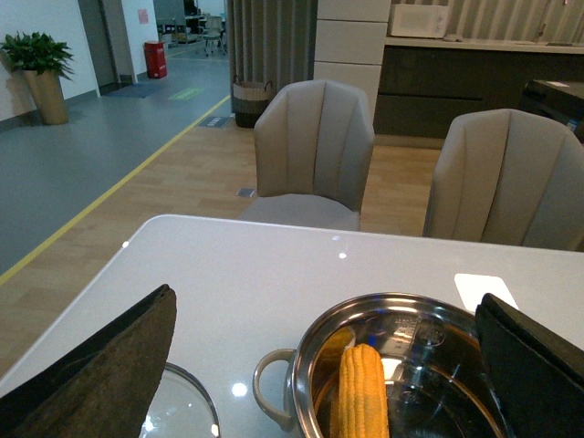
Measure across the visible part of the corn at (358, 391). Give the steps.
True span ≈ 4.3 cm
Opposite edges: (339, 391), (385, 391)
Span in the image = 385 − 339 = 46 px
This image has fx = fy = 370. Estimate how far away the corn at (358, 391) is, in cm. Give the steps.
Depth = focal length × true span ÷ span in the image = 370 × 4.3 ÷ 46 = 34.6 cm
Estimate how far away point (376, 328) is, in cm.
40.2
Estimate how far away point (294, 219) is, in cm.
144.4
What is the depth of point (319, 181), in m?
1.58
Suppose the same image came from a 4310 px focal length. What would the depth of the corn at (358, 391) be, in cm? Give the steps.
Depth = focal length × true span ÷ span in the image = 4310 × 4.3 ÷ 46 = 402.9 cm
